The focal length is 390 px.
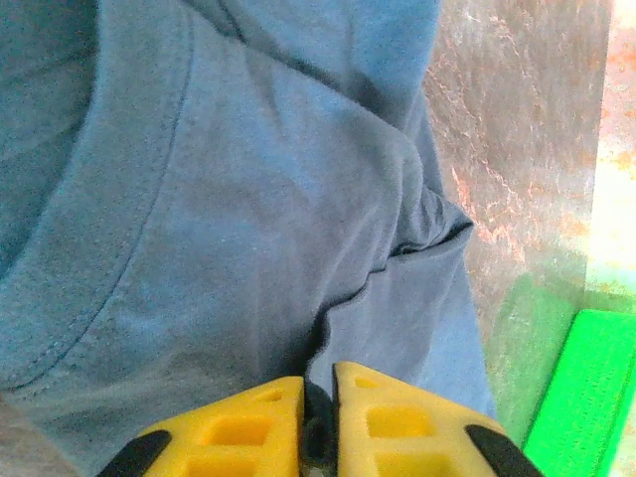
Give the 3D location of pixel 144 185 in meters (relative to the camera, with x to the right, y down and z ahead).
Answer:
(-0.035, -0.011, 0.080)

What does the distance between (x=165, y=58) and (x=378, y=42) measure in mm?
68

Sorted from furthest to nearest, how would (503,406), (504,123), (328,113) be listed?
(503,406) → (504,123) → (328,113)

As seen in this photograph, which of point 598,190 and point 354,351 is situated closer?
point 354,351

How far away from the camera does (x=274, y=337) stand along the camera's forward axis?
0.113m

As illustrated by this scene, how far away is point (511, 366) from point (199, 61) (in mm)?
441

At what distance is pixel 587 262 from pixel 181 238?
2.488 feet

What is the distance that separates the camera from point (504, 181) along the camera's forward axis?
273 mm

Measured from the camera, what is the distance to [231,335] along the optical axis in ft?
0.328

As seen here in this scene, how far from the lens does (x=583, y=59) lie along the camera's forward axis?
1.136 ft

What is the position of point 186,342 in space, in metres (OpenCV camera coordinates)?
(-0.030, 0.024, 0.092)

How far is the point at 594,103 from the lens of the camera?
1.352 ft

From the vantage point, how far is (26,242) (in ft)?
0.244

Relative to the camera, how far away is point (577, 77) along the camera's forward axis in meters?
0.343

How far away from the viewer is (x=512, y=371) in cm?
42.3

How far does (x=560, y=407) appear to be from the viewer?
0.574 m

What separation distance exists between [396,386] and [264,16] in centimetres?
8.9

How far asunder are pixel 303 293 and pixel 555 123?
0.316m

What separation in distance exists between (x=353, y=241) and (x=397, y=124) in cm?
4.3

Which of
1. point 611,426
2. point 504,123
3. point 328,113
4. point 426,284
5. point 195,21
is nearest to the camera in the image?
point 195,21

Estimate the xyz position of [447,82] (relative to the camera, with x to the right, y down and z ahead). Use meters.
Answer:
(0.065, -0.076, 0.188)

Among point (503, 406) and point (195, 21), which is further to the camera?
point (503, 406)
